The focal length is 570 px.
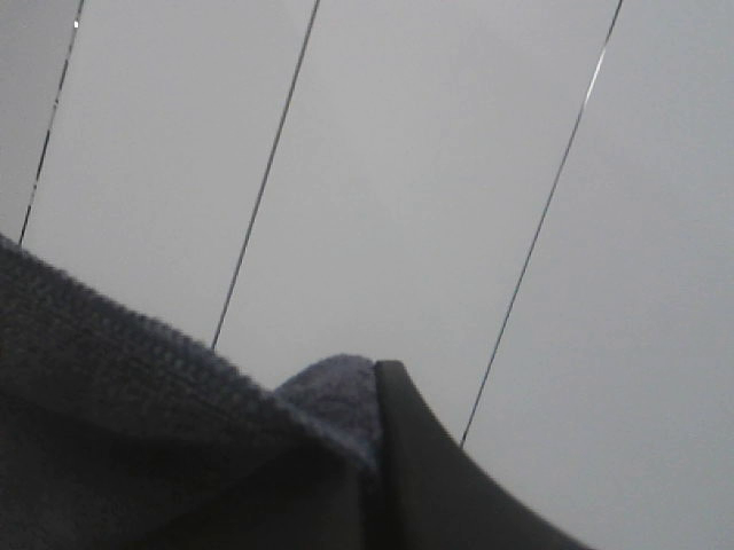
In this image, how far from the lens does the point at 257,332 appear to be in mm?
640

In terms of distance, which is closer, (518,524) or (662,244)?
(518,524)

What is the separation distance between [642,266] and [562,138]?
6.28 inches

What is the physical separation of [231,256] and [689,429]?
0.53 metres

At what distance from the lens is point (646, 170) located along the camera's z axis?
0.60 meters

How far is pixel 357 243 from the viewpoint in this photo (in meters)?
0.62

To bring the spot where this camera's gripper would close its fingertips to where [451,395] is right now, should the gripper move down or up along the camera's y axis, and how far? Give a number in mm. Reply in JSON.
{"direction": "down", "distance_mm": 126}

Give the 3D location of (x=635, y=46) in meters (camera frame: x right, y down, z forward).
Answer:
(0.272, -0.211, 0.585)

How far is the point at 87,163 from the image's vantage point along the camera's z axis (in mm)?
622

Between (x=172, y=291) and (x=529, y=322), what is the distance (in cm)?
39.3

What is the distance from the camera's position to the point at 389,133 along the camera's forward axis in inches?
23.90

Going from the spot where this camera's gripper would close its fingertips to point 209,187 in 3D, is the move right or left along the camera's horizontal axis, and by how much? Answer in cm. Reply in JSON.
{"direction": "left", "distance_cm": 17.0}

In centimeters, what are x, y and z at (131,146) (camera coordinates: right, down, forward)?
(-25.2, -11.7, 61.8)

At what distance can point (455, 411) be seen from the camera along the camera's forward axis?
0.64m

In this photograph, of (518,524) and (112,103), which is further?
(112,103)

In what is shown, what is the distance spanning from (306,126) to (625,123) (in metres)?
0.33

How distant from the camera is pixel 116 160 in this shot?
0.62 meters

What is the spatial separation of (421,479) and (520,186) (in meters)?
0.56

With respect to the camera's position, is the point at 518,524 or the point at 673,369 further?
the point at 673,369

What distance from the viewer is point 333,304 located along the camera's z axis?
0.63 meters

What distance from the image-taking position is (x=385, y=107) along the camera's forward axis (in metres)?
0.60

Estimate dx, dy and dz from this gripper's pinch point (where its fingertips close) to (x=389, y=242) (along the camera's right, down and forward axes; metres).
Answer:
(0.024, -0.045, 0.501)

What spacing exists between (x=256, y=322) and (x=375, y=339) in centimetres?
13.4

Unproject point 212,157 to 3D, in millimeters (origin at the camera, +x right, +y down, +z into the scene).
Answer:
(-165, -105, 616)

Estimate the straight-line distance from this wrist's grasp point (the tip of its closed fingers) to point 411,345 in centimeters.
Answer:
52.2
